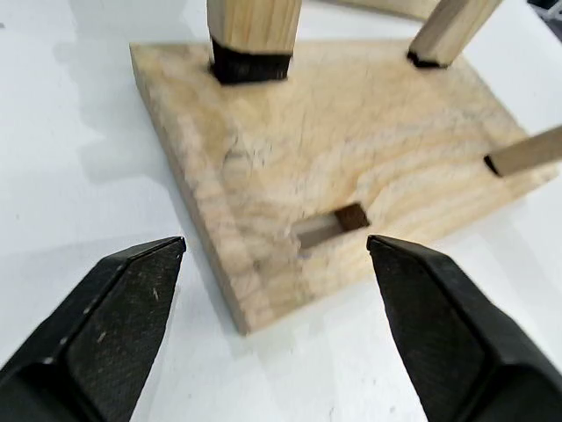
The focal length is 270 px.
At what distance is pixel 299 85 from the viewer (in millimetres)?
154

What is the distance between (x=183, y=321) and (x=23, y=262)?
0.07 metres

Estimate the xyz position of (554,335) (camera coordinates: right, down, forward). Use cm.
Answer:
(16.7, 6.6, 15.8)

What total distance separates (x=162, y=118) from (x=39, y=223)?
0.223 ft

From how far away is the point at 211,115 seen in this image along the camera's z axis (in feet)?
0.42

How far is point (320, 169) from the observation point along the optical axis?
0.13 meters

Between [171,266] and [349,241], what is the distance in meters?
0.08

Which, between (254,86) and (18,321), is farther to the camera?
(254,86)

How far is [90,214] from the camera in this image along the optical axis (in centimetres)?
11.7

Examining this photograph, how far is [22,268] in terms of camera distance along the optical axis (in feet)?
0.34

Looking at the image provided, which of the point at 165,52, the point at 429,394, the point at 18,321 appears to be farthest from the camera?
the point at 165,52

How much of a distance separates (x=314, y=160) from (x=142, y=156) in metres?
0.09

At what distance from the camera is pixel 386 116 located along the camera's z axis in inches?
6.51

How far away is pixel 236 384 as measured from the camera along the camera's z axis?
10.6 centimetres

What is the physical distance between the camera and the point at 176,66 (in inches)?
5.30

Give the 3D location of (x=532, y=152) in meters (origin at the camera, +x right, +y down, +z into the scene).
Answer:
(0.147, -0.043, 0.153)

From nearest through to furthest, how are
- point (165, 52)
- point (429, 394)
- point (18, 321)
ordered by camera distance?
point (429, 394) < point (18, 321) < point (165, 52)

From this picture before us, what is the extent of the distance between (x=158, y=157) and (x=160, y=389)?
101 mm

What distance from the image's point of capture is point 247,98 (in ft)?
0.46

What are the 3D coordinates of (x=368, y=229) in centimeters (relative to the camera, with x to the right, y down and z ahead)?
(4.3, 0.1, 12.7)

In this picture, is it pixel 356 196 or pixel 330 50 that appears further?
pixel 330 50

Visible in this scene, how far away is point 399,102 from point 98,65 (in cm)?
18.1
